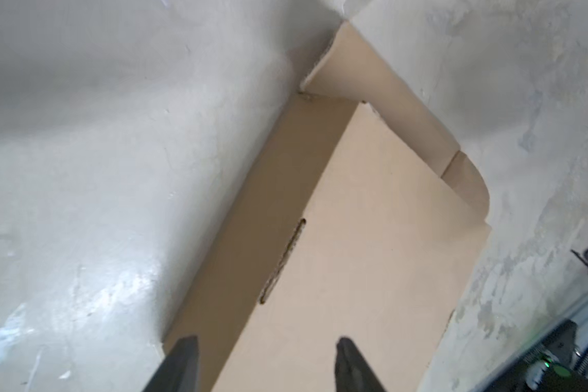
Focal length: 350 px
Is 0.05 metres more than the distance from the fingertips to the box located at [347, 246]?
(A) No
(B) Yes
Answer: A
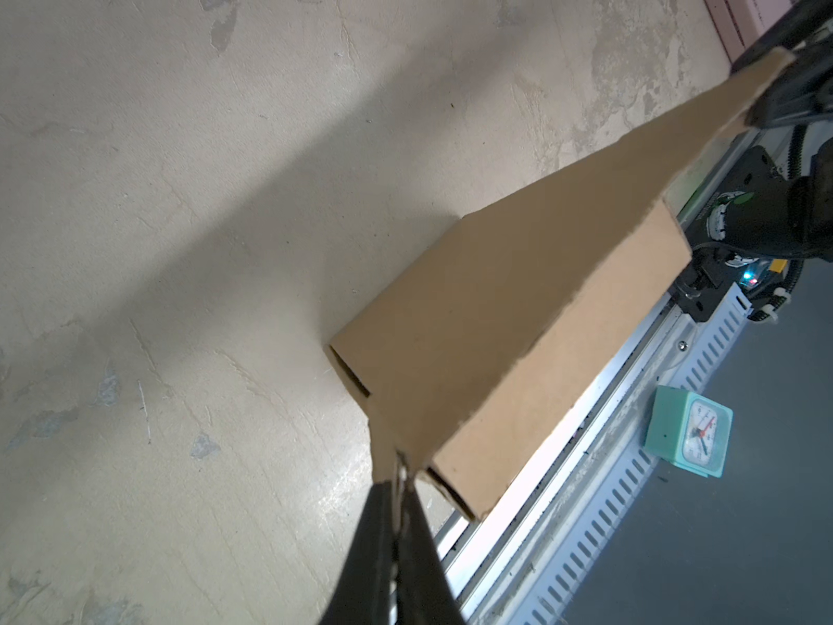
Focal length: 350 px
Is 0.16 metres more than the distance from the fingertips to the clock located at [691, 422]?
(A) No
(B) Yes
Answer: A
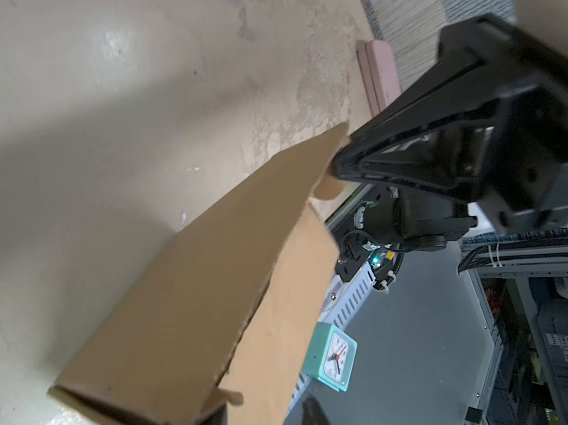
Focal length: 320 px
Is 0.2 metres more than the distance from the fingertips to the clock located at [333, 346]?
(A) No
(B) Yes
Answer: A
